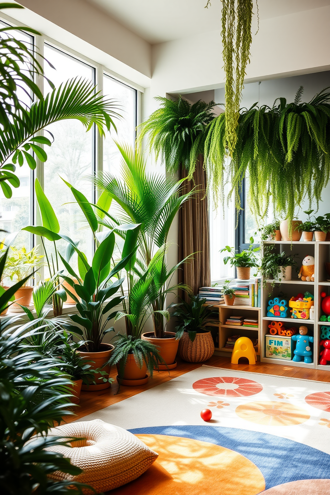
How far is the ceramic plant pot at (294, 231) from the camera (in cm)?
379.9
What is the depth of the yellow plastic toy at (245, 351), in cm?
381.8
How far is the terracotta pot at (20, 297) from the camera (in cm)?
296.1
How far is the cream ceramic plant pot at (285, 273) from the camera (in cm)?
381.8
